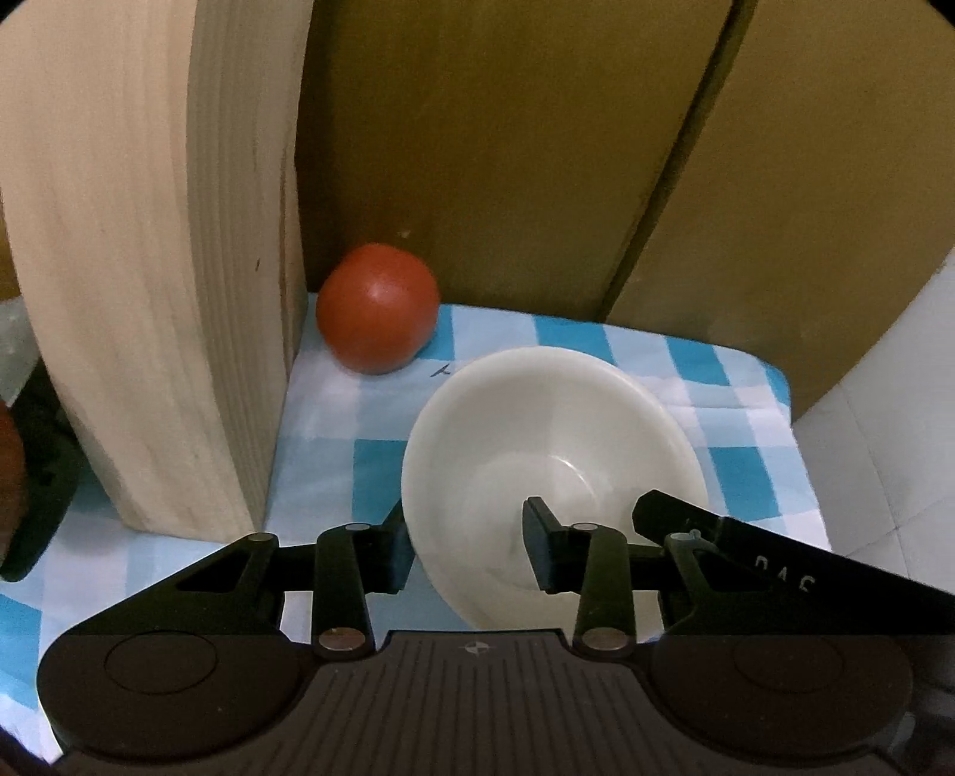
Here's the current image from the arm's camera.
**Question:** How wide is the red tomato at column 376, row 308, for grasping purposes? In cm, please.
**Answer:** about 6.1 cm

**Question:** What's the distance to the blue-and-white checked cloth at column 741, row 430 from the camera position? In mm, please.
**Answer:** about 290 mm

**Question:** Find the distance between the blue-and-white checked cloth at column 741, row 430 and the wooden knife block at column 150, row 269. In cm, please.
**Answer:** about 34.7 cm

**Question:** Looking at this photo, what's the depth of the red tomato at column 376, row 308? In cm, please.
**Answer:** about 20.8 cm

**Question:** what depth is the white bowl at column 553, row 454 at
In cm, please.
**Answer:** about 18.3 cm

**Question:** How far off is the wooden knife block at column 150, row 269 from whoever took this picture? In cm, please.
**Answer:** about 8.8 cm

